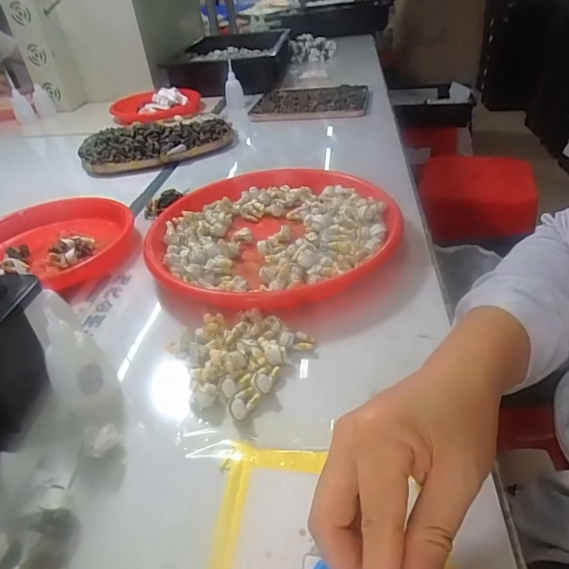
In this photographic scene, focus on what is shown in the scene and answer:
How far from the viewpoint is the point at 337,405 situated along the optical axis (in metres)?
0.33

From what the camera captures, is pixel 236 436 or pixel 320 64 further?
pixel 320 64

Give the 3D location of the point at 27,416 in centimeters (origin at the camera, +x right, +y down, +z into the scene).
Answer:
(-19.8, 10.2, 32.5)

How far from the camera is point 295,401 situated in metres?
0.33

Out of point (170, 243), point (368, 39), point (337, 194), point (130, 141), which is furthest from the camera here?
point (368, 39)

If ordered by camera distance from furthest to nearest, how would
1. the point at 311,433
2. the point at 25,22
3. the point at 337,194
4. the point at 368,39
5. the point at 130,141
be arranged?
the point at 368,39, the point at 25,22, the point at 130,141, the point at 337,194, the point at 311,433

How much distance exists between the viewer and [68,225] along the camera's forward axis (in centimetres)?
59.9

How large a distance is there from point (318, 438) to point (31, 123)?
3.892ft

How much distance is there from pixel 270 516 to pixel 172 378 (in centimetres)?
14.2

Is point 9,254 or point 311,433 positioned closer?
point 311,433

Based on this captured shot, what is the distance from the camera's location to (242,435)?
12.21 inches

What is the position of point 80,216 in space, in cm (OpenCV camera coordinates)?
(-29.1, -9.7, 60.0)

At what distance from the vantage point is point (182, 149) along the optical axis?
767 millimetres

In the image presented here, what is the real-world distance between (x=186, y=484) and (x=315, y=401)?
0.11 m

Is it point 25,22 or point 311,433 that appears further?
point 25,22

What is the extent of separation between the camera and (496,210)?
118.1 centimetres

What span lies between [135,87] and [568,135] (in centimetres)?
236.5

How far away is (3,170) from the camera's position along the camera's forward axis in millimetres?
1143

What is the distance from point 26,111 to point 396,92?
153.0 cm

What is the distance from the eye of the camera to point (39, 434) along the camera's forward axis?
1.054 ft

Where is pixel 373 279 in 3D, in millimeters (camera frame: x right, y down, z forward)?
(88, -5, 415)

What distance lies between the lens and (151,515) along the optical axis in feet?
0.89

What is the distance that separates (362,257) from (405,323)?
8.7cm
